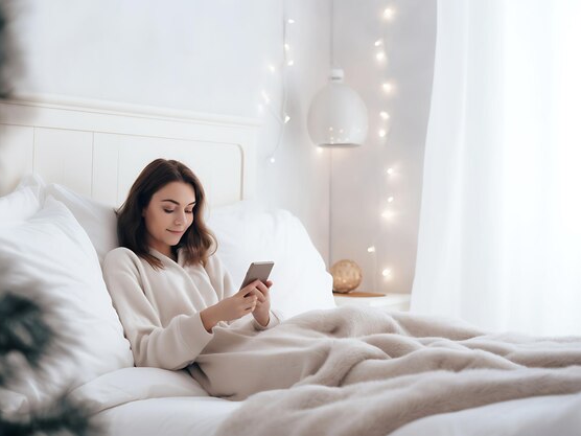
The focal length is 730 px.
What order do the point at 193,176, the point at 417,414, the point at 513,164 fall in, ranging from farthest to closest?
1. the point at 513,164
2. the point at 193,176
3. the point at 417,414

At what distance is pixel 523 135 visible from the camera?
2680 mm

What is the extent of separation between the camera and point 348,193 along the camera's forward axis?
335 cm

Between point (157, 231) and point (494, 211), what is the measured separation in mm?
1327

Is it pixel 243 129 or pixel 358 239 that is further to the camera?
pixel 358 239

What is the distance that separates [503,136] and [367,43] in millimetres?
878

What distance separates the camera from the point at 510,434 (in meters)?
1.07

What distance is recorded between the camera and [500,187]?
2.72 metres

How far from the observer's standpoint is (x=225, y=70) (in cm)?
284

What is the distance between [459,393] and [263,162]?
6.46 feet

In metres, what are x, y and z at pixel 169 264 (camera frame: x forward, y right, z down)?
(2.00, -0.33, 0.13)

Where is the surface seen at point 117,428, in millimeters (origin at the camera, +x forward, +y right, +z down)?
(1402, -335, 407)

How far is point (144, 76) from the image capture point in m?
2.52

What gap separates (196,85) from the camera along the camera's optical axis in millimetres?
2718

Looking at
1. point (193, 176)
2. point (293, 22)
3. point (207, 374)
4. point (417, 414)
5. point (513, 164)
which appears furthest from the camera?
point (293, 22)

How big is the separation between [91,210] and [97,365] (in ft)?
1.83

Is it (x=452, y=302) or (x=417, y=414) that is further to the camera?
(x=452, y=302)

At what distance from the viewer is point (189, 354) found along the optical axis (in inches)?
65.7

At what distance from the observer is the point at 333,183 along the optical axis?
340 cm

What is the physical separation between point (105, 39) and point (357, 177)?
1.37 meters

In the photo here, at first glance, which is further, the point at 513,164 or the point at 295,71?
the point at 295,71

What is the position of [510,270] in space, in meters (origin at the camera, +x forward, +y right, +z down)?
(2.68, 0.81, 0.19)

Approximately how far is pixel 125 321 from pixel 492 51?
1760 millimetres
